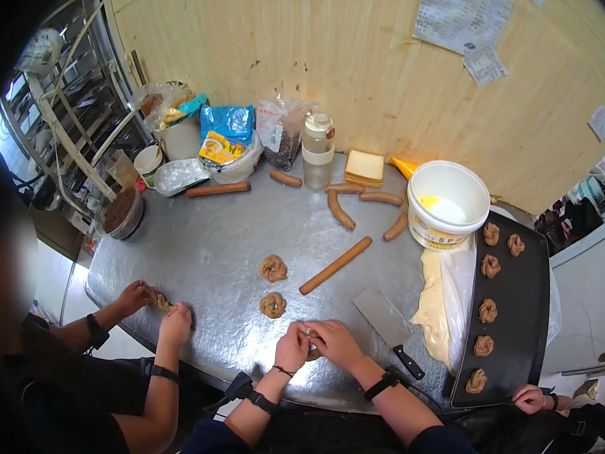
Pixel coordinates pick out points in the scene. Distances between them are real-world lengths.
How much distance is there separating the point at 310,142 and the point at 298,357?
51.2cm

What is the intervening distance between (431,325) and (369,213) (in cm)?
38.2

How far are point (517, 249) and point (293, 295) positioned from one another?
739 millimetres

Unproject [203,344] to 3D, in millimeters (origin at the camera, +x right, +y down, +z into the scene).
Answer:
(-281, 319, 539)

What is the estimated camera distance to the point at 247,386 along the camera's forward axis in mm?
378

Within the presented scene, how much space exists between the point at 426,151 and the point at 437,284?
0.445 metres

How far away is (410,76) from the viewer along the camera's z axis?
46.4 cm

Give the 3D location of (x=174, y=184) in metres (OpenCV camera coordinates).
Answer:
(-0.501, -0.162, 0.796)

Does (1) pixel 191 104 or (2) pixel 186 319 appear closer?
(2) pixel 186 319

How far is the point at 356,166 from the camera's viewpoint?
0.740m

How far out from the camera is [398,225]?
25.38 inches

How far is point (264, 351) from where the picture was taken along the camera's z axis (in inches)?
20.82

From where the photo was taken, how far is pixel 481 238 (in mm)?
545

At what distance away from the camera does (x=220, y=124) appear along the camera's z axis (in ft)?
2.278

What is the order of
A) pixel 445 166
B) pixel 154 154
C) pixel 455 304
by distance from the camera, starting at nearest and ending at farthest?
pixel 455 304 → pixel 445 166 → pixel 154 154

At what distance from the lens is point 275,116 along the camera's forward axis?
2.153ft

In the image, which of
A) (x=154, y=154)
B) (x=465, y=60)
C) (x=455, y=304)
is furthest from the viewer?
(x=154, y=154)

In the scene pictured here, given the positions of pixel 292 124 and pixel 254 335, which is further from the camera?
pixel 292 124

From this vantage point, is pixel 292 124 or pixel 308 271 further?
pixel 292 124

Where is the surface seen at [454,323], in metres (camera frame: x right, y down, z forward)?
(0.391, 0.258, 0.476)

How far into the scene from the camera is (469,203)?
58.0cm

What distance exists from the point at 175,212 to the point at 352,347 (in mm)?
697

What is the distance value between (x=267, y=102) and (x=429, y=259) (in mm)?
670
